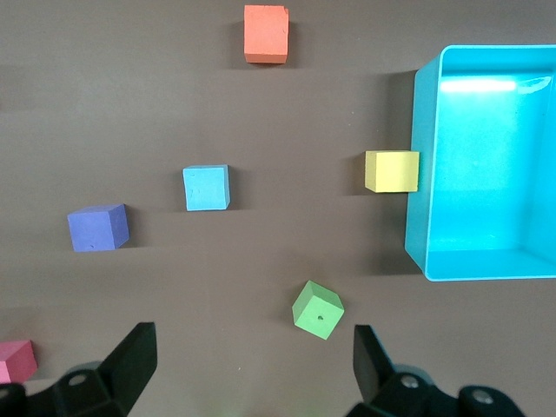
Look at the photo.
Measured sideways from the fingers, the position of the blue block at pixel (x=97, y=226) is twenty-six centimetres left.
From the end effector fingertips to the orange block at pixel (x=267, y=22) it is forty-two centimetres.
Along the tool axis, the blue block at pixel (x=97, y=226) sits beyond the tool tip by thirty-four centimetres.
